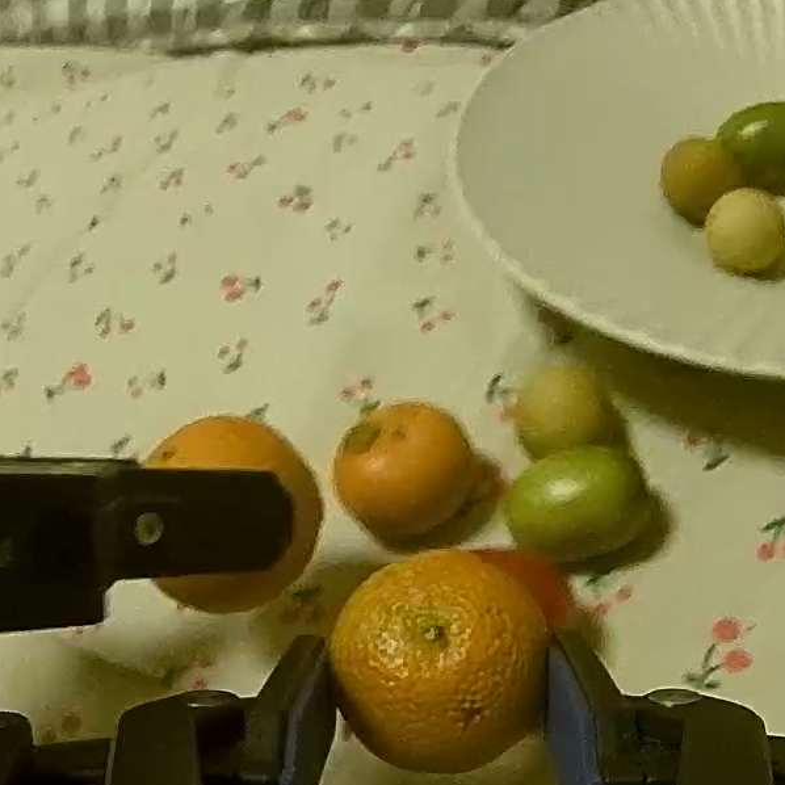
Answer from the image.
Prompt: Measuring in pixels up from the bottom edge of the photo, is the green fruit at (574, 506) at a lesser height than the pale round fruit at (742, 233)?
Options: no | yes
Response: yes

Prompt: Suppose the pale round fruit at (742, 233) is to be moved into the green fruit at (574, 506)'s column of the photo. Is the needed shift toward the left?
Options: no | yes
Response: yes

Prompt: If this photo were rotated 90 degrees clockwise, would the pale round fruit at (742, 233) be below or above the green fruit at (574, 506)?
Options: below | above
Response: below

